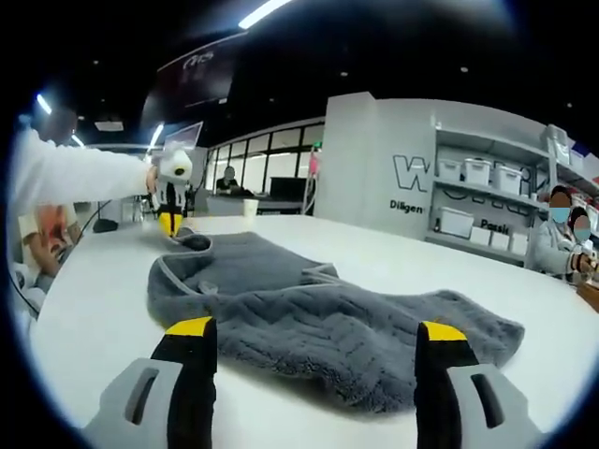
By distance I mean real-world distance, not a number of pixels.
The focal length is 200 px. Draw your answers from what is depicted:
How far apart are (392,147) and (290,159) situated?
8.052 feet

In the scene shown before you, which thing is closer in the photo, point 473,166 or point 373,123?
point 473,166

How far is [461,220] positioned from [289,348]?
88.34 inches

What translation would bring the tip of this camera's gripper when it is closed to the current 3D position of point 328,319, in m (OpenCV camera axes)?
(0.006, 0.024, 0.044)

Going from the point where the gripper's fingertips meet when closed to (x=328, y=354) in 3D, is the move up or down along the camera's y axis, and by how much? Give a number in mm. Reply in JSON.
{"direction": "down", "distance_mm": 28}

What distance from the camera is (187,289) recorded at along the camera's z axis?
184 millimetres

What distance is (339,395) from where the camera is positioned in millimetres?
97

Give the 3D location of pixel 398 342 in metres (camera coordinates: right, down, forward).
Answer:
(0.087, 0.108, 0.162)

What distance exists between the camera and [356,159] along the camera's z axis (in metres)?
2.654

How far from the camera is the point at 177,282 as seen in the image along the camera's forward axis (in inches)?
7.28

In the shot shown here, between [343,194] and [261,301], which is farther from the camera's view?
[343,194]

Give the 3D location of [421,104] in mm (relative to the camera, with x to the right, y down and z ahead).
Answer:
(1574, -1845, 2024)

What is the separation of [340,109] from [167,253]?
3.160 meters

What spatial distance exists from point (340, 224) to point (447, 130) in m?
1.647

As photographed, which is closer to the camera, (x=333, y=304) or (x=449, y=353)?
(x=449, y=353)

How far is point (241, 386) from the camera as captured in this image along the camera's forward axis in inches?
4.07

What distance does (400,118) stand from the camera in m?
2.256

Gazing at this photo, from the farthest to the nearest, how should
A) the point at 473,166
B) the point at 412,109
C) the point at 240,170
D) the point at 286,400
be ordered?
the point at 240,170 > the point at 412,109 > the point at 473,166 > the point at 286,400

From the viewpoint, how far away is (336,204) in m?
2.897

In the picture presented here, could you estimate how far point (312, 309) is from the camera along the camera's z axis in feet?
0.582

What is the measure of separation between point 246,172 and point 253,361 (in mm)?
5679

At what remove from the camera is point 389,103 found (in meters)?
2.289

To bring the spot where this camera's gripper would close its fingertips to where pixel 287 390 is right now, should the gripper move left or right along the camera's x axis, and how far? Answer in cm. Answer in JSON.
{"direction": "left", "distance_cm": 2.7}

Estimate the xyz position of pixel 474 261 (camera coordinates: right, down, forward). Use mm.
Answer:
(626, 103, 556)

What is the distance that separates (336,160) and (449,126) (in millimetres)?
1776

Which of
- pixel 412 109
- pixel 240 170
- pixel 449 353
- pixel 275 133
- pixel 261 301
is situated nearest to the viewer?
pixel 449 353

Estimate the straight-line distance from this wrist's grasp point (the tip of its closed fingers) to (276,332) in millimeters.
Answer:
54
